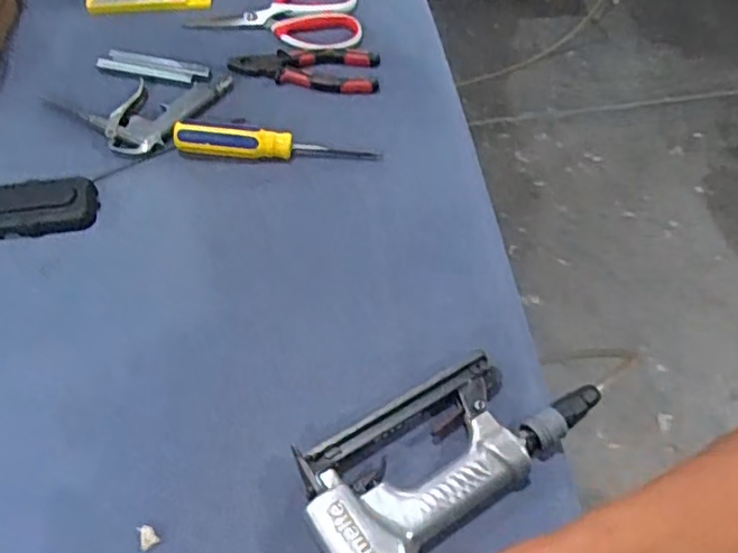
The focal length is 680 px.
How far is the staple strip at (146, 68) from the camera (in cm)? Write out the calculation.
Opposite edges: (98, 58), (210, 79)
Actual size across the view: about 11.9 cm
Apparent size = sqrt((210 - 98)^2 + (79 - 58)^2) = 114 px
Distance = focal length * actual size / apparent size = 680 * 11.9 / 114 = 71.0 cm
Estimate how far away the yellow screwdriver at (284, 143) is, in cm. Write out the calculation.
Opposite edges: (171, 140), (376, 152)
Actual size across the view: about 19.6 cm
Apparent size = sqrt((376 - 171)^2 + (152 - 140)^2) = 205 px
Distance = focal length * actual size / apparent size = 680 * 19.6 / 205 = 65.0 cm
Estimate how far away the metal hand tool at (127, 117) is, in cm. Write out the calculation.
Opposite edges: (52, 110), (228, 76)
Actual size across the view: about 17.9 cm
Apparent size = sqrt((228 - 52)^2 + (110 - 76)^2) = 179 px
Distance = focal length * actual size / apparent size = 680 * 17.9 / 179 = 68.0 cm
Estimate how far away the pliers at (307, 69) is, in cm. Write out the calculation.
Opposite edges: (227, 66), (378, 66)
Actual size across the view: about 15.6 cm
Apparent size = 378 - 227 = 151 px
Distance = focal length * actual size / apparent size = 680 * 15.6 / 151 = 70.3 cm
